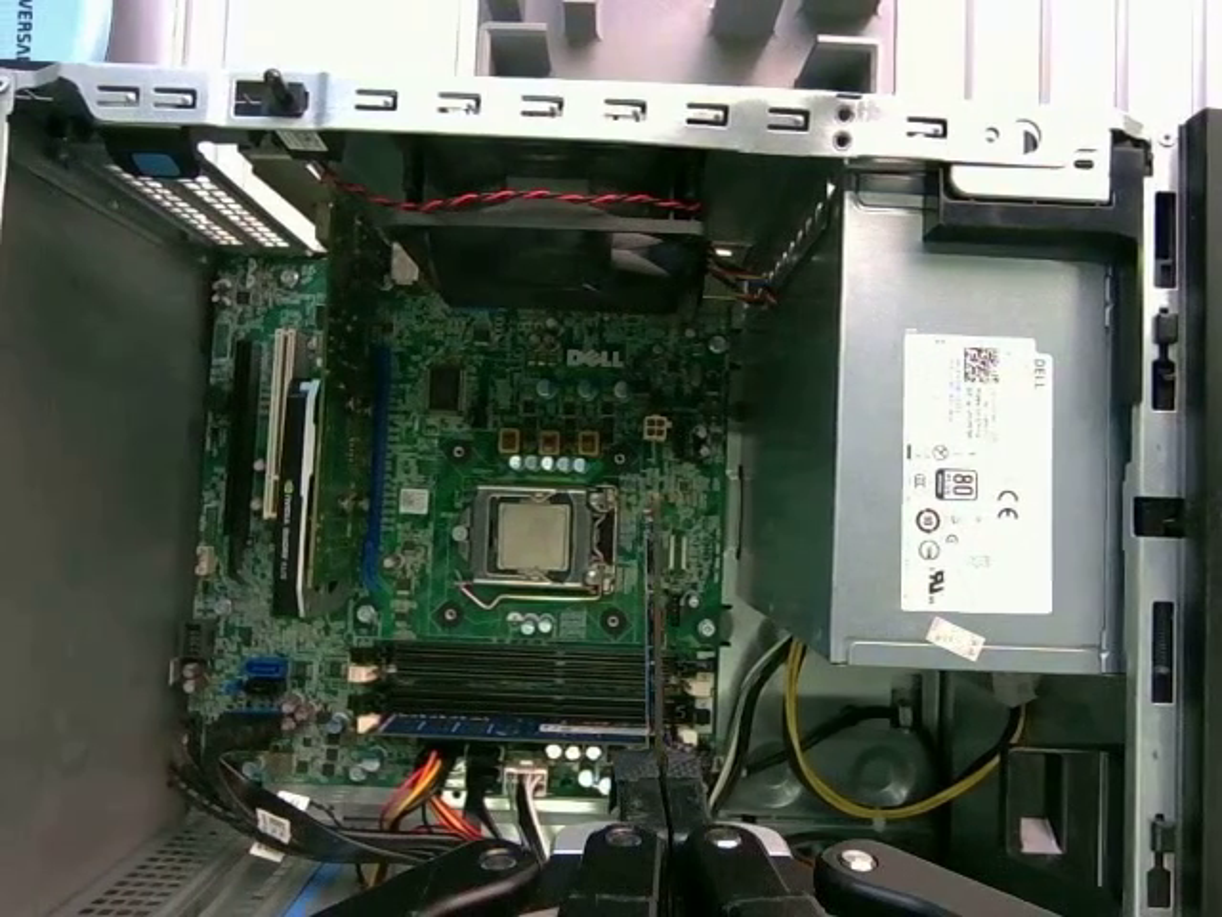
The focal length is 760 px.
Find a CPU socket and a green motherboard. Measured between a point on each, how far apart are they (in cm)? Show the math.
CPU socket: at (537, 535), depth: about 34.5 cm
Green motherboard: at (464, 501), depth: about 35.0 cm
Offset in the image plane: about 3.7 cm
Depth offset = 35.0 - 34.5 = 0.5 cm
Total distance = sqrt(offset in the image plane^2 + depth offset^2) = sqrt(3.7^2 + 0.5^2) = 3.7 cm
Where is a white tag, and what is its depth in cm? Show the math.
Position in the image: (978, 392)
Opposite edges: (976, 337), (976, 612)
Apparent size = 612 - 337 = 275 px
True size: about 7.7 cm
Depth = focal length * true size / apparent size = 760 * 7.7 / 275 = 21.3 cm
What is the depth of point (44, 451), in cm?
25.6
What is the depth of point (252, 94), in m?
0.198
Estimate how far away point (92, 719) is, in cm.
28.6
